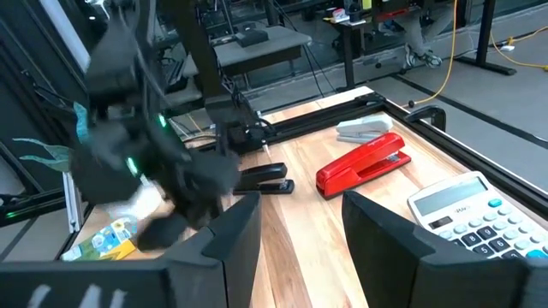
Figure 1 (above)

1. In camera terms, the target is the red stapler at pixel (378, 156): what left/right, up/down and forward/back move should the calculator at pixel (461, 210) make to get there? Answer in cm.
7 cm left; 7 cm up; 12 cm forward
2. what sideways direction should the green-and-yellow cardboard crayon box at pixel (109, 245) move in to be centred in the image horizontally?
right
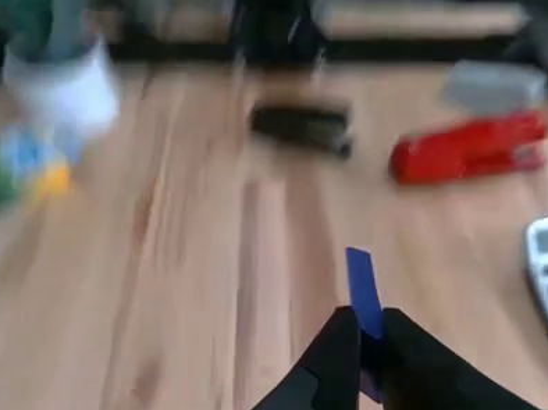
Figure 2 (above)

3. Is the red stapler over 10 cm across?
no
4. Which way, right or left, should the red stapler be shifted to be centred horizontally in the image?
left
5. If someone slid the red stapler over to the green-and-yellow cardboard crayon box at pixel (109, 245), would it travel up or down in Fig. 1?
down
